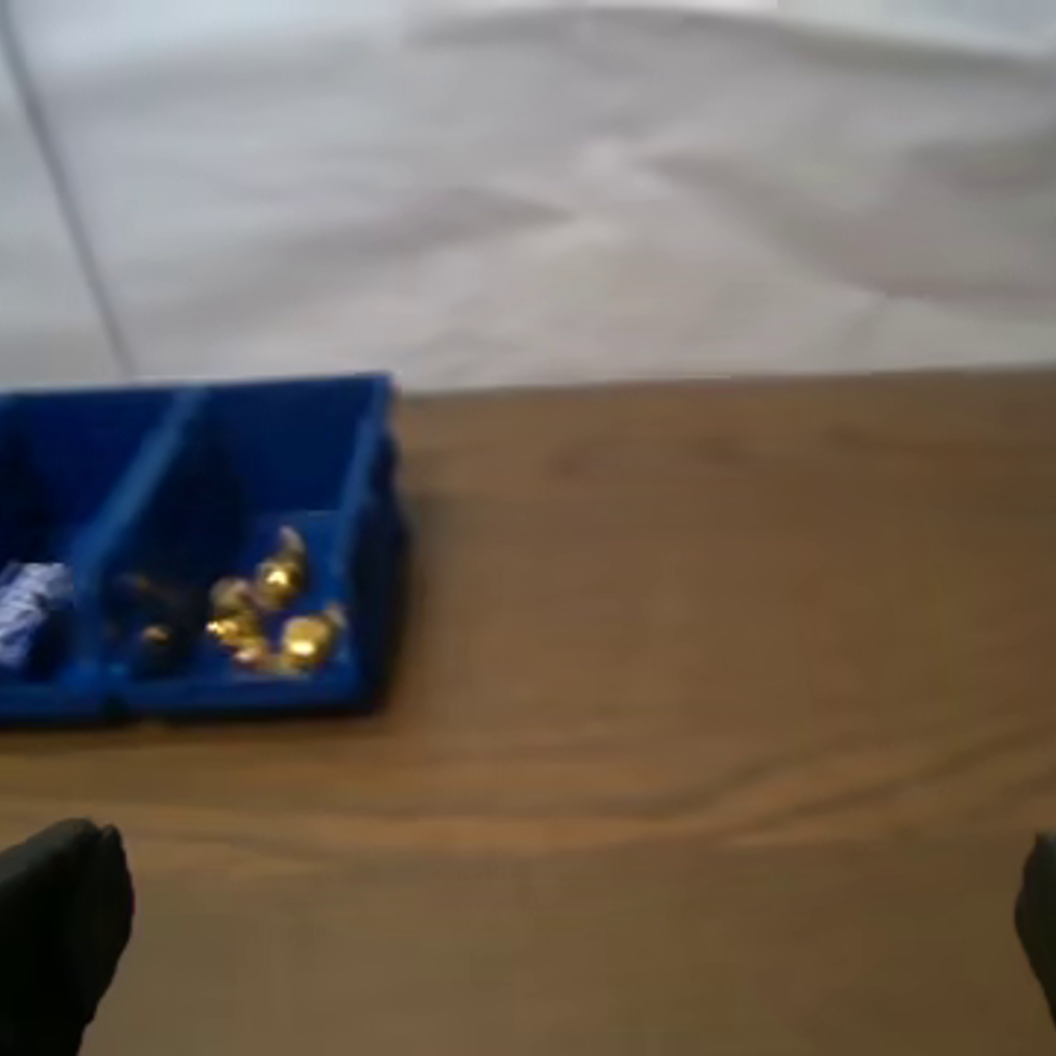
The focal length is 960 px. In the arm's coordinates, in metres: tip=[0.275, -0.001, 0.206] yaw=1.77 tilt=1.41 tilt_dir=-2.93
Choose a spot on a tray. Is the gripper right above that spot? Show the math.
Tray: at (371, 558)
Where the gripper would land: below the image
Offset right in the image: about -0.103 m
Offset up in the image: about 0.253 m
Image right, in the arm's axes = (cos(yaw), sin(yaw)) = (cos(1.77), sin(1.77)) = (-0.198, 0.980)
Image up, in the arm's axes = (-sin(yaw), cos(yaw)) = (-0.980, -0.198)
Move = offset right * image right + offset up * image up = -0.103 * (-0.198, 0.980) + 0.253 * (-0.980, -0.198) = (-0.228, -0.151) m
Goal = tip + move = (0.275, -0.001) + (-0.228, -0.151) = (0.047, -0.152) m
Length of the move = sqrt((-0.228)^2 + (-0.151)^2) = 0.273 m
Lined up (within 0.02 m)? 0.273 >= 0.02, so no
